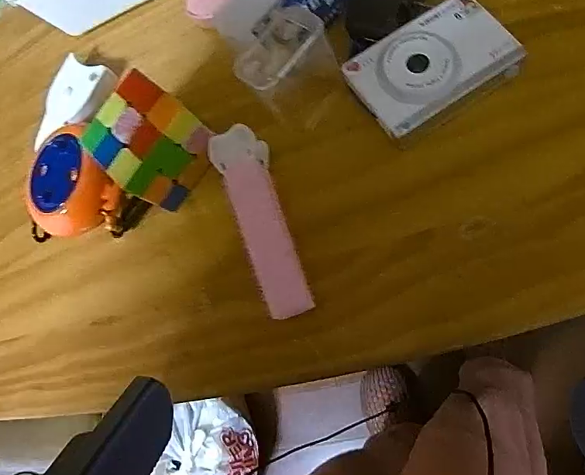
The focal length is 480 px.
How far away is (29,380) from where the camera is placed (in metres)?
0.31

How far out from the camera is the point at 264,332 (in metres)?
0.26

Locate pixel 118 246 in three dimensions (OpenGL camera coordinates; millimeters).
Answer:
(-115, -6, -299)

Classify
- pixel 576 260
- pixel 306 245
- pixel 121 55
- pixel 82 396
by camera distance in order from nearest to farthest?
pixel 576 260 → pixel 306 245 → pixel 82 396 → pixel 121 55

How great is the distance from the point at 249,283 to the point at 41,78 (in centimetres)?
28.3

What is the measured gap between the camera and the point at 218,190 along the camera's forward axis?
0.28 metres

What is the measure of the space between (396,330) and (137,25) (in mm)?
297

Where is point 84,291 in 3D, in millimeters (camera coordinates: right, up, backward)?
(-143, -36, -303)

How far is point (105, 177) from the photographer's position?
281 mm

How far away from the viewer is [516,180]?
226mm

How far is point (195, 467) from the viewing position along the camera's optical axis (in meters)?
0.85

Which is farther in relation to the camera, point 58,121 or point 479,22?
point 58,121

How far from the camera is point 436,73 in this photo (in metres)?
0.23

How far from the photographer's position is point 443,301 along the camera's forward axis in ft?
0.75

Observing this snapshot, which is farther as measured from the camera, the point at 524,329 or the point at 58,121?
the point at 58,121

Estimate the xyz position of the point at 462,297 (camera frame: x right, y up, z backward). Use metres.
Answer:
(0.084, -0.030, -0.225)

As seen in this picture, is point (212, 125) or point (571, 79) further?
point (212, 125)

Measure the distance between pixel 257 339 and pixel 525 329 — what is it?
141mm

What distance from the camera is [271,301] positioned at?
24.0 cm

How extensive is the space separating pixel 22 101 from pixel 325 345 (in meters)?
0.34

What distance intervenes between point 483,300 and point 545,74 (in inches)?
5.24

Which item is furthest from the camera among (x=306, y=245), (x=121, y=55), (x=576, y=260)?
(x=121, y=55)

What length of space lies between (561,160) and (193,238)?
21.2cm
